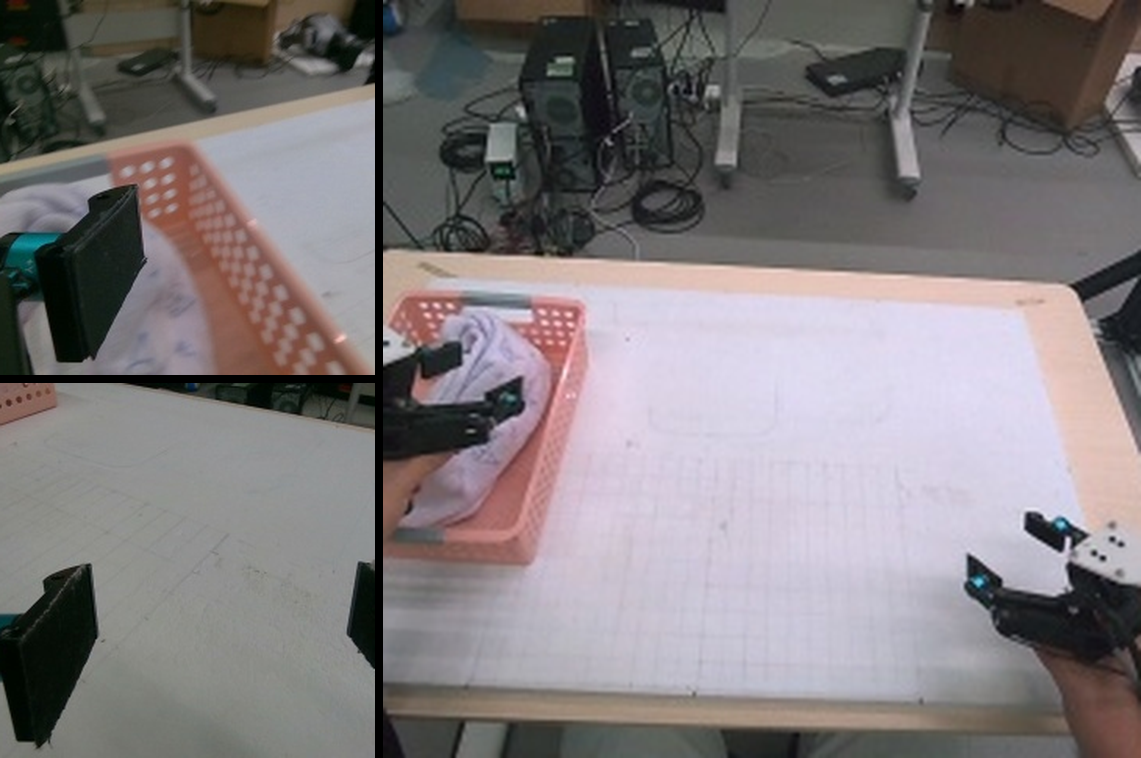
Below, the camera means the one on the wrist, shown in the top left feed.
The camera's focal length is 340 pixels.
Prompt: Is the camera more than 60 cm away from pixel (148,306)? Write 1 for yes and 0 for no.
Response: 0

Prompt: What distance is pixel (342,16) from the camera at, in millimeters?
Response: Approximately 2806 mm.

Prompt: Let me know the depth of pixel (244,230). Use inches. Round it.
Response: I'd estimate 8 in.

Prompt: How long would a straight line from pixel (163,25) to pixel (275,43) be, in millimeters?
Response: Somewhere around 1042 mm.

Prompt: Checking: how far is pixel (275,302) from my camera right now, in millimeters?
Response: Roughly 193 mm.

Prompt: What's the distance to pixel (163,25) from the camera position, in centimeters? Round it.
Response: 189 cm.

